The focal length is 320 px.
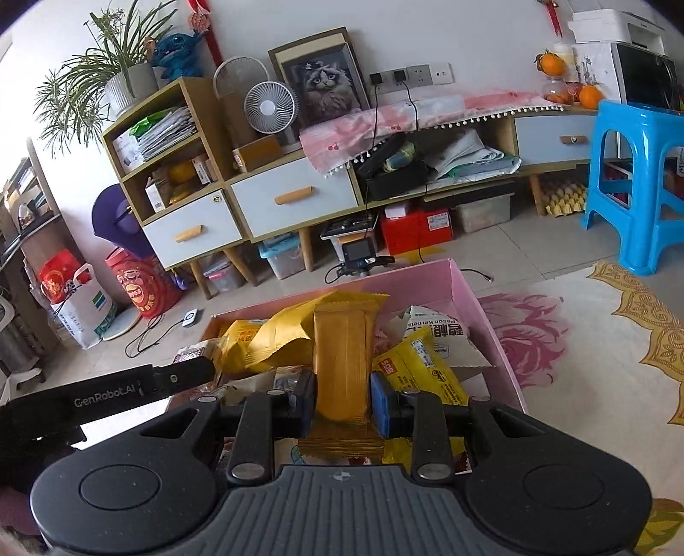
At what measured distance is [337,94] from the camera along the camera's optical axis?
3.159ft

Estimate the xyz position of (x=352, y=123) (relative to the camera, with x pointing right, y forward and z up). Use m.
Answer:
(0.028, 0.852, 0.539)

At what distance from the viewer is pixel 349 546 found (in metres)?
0.038

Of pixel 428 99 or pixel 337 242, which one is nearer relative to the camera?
pixel 428 99

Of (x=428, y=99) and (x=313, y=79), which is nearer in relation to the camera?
(x=428, y=99)

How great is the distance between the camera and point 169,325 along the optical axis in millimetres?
1157

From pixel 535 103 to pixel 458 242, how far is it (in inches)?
22.09

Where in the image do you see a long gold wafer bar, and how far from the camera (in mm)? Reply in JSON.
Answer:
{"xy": [342, 359], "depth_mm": 126}

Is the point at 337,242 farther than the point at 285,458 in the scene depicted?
Yes

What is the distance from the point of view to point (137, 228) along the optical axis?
1.033 m

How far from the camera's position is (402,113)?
0.820 m

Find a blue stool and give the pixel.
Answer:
(633,184)

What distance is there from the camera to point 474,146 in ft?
2.853

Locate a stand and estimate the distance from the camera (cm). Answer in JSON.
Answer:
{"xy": [361, 252], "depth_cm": 86.6}

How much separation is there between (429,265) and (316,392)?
197 mm

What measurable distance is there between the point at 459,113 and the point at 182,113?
853 mm

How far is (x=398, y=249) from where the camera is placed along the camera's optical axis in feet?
3.376

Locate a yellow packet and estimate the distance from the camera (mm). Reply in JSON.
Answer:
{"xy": [421, 374], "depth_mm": 166}

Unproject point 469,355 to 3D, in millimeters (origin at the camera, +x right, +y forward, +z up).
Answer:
(81, 192, -34)

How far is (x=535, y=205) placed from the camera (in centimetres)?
104.7

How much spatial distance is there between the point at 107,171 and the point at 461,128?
1.485 metres
